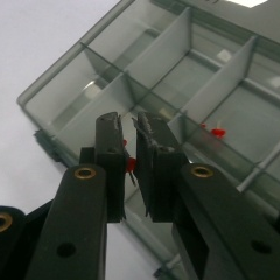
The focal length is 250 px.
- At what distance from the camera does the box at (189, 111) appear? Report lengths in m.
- 0.152 metres
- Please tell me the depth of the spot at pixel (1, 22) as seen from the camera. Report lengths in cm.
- 28.1 centimetres
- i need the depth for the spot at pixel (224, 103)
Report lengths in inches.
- 7.3 inches
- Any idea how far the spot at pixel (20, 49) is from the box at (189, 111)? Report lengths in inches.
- 8.0 inches
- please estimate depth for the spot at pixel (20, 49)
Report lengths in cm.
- 25.6 centimetres
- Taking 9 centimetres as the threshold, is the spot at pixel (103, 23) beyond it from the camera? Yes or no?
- Yes
